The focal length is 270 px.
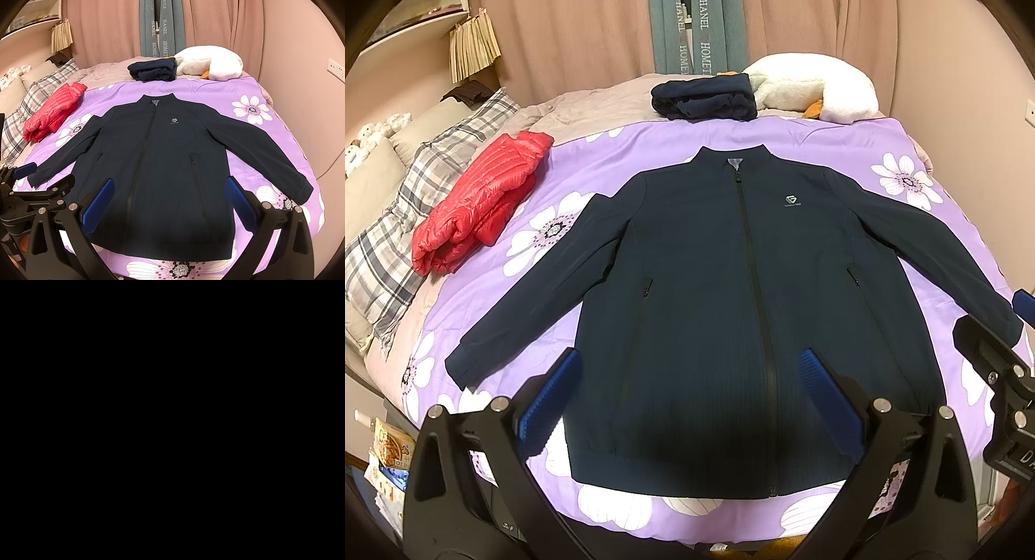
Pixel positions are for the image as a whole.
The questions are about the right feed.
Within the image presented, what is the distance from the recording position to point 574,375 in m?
0.097

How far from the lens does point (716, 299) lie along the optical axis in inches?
14.45

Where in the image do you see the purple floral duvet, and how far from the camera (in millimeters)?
[798,142], 644 millimeters

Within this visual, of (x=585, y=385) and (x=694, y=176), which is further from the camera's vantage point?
(x=694, y=176)

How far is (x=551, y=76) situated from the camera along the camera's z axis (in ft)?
3.426

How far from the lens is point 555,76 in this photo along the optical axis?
41.38 inches

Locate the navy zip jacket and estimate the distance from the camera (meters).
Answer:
[746,302], 0.355 meters

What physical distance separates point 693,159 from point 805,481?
65.4cm

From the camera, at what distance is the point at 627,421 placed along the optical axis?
264 mm

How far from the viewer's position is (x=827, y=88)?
1.885 feet

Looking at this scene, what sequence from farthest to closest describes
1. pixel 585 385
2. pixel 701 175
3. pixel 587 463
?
pixel 701 175 → pixel 585 385 → pixel 587 463

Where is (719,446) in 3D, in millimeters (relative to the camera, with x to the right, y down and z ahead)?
(31, 184, 239)

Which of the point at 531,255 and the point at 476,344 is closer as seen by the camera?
the point at 476,344

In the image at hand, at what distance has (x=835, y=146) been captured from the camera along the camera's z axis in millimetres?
624

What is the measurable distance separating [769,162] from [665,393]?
544 millimetres

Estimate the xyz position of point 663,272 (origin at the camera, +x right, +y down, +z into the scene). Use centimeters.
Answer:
(-4.2, -0.3, 41.1)

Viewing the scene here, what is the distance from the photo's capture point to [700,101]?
62.8 cm

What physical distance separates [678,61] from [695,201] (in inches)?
42.50

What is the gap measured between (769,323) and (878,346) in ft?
0.527
